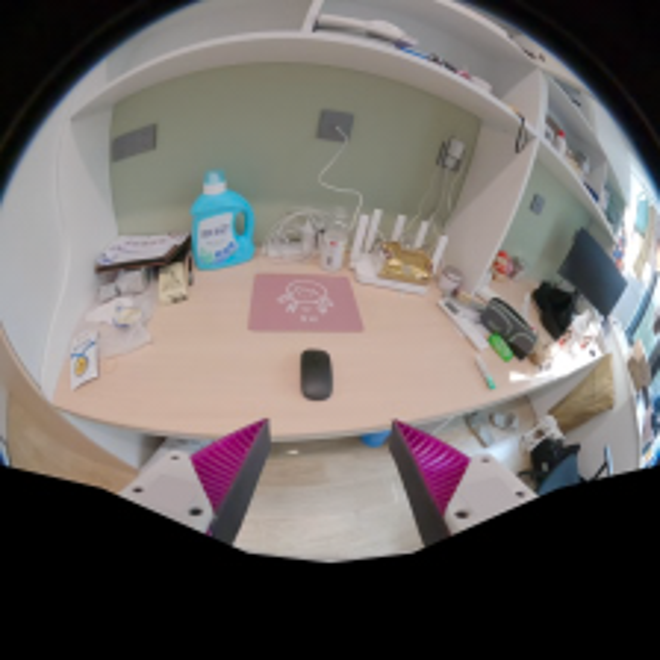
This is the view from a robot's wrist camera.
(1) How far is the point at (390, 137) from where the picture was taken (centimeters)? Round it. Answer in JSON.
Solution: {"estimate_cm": 56}
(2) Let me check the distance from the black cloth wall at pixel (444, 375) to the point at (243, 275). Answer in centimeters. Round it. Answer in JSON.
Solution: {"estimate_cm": null}
